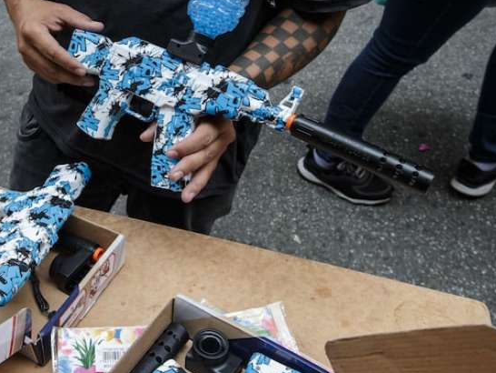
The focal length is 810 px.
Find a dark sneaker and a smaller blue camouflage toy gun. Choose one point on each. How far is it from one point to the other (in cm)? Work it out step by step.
Dark sneaker: at (346, 181), depth ≈ 205.7 cm
Smaller blue camouflage toy gun: at (205, 85), depth ≈ 102.1 cm
Gap in the image plane ≈ 42.7 cm
Depth gap = 205.7 − 102.1 = 103.6 cm
Distance = √(gap in the image plane² + depth gap²) = √(42.7² + 103.6²) = 112.1 cm
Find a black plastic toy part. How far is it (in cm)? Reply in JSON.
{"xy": [362, 155], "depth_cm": 95.8}
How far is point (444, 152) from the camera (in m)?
2.23
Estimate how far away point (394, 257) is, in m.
1.91
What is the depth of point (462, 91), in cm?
252.2
